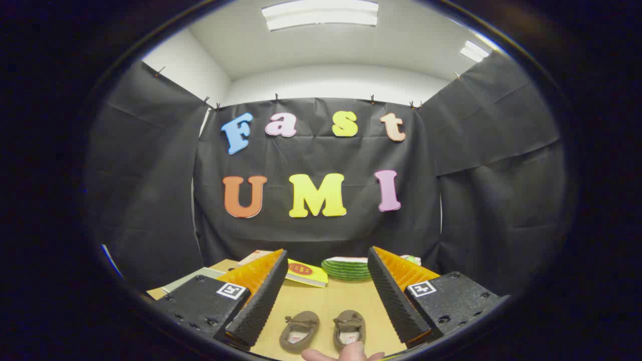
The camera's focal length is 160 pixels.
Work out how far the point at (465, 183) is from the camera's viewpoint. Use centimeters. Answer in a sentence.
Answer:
Along the camera's viewing axis, the point at (465, 183) is 72 centimetres out.
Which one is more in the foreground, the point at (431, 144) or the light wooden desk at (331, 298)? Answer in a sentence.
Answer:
Out of the point at (431, 144) and the light wooden desk at (331, 298), closest to the camera is the light wooden desk at (331, 298).
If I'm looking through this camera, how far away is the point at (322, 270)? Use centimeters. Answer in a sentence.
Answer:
The z-distance from the camera to the point at (322, 270) is 71 centimetres.
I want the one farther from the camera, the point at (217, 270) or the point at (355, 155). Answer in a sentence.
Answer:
Of the point at (217, 270) and the point at (355, 155), the one sitting further away is the point at (355, 155).
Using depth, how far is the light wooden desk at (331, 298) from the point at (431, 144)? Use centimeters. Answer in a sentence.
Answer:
The 3D distance between the light wooden desk at (331, 298) and the point at (431, 144) comes to 125 centimetres.
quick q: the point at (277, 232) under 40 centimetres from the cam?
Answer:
no
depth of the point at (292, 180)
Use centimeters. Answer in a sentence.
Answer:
The distance between the lens and the point at (292, 180) is 98 centimetres.
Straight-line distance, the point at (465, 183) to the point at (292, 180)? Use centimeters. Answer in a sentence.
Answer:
From the point at (465, 183) to the point at (292, 180) it is 107 centimetres.
